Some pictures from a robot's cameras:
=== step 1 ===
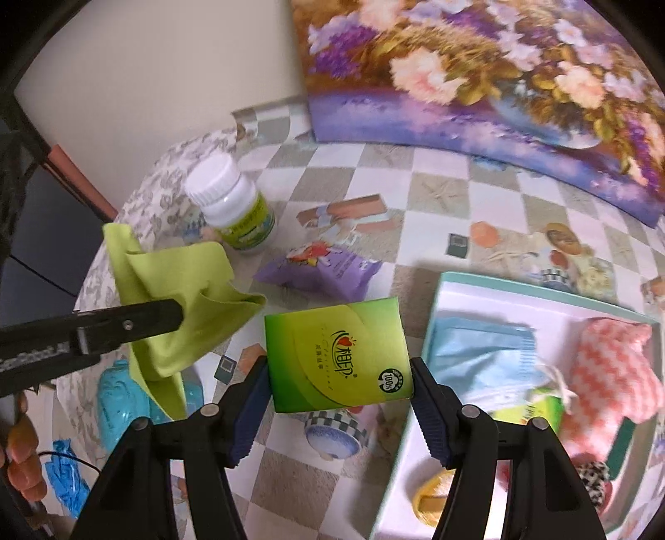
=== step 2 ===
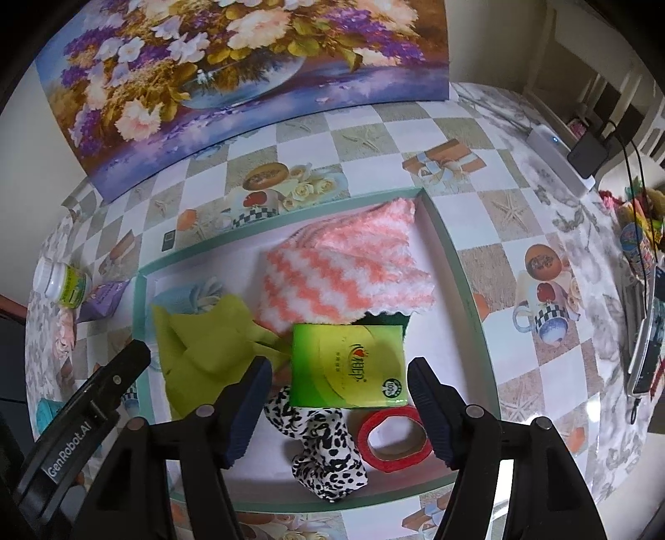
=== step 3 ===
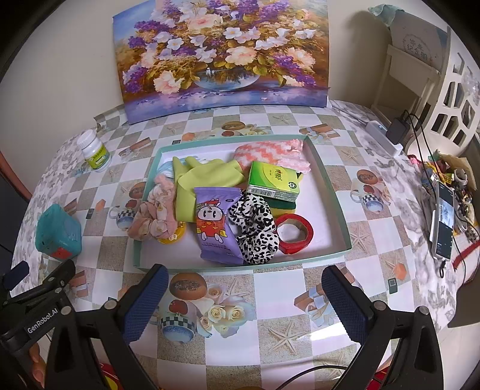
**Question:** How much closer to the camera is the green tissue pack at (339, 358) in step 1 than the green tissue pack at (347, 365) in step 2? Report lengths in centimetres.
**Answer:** 2.6

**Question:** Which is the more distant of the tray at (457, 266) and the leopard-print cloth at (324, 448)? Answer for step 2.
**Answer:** tray

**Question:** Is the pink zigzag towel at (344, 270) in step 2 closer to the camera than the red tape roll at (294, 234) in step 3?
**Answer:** Yep.

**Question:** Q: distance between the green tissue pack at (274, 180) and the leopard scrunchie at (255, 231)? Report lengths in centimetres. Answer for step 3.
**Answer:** 6.7

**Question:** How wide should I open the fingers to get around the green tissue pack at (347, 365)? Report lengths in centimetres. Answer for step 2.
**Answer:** 6.2

